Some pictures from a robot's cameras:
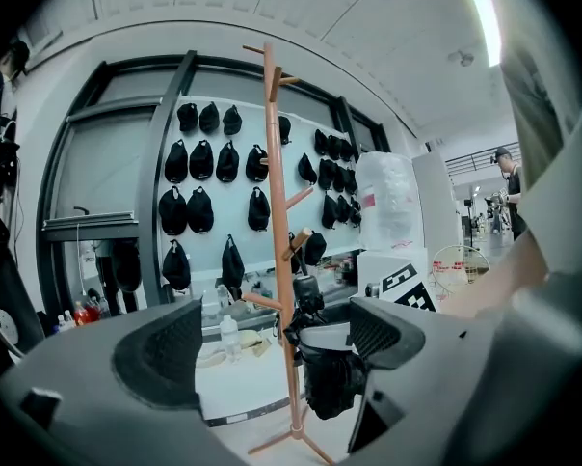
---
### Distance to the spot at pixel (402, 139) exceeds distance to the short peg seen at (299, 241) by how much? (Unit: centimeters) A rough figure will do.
~135 centimetres

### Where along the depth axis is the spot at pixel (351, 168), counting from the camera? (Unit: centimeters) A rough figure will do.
~135 centimetres

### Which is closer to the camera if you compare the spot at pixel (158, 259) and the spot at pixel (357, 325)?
the spot at pixel (357, 325)

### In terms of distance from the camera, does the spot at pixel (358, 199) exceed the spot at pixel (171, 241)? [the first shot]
yes

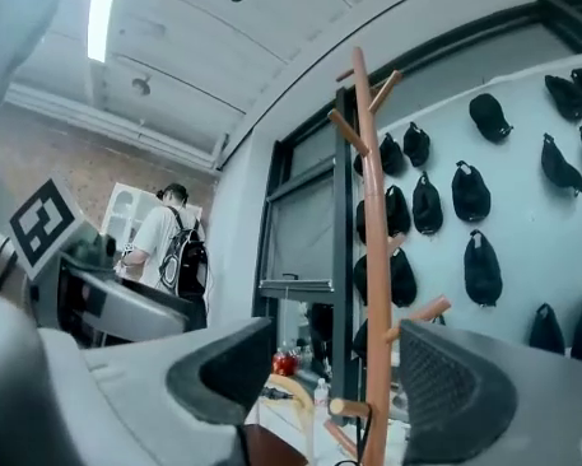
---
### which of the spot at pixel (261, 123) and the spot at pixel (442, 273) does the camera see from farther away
the spot at pixel (261, 123)

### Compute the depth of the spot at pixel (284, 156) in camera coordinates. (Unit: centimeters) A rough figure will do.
~206 centimetres

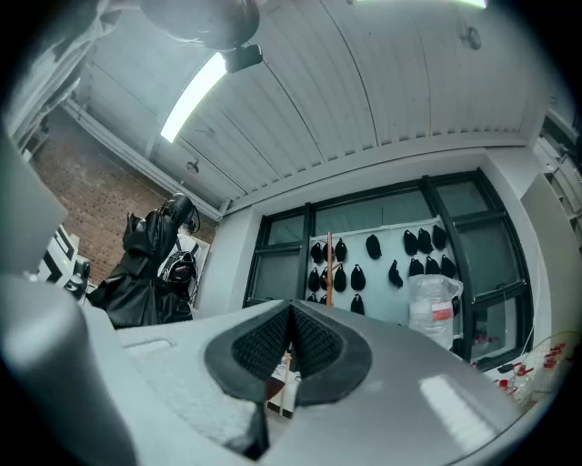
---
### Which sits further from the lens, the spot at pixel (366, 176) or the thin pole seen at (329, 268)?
the spot at pixel (366, 176)

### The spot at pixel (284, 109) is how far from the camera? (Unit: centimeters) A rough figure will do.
~120 centimetres

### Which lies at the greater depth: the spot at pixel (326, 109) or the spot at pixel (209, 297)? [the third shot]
the spot at pixel (209, 297)

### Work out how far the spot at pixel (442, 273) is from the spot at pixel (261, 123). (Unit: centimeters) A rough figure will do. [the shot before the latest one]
~199 centimetres

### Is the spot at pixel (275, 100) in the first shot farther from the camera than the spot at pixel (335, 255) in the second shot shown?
no

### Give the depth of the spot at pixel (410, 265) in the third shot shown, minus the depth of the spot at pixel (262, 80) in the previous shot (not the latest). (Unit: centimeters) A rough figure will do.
-54 centimetres

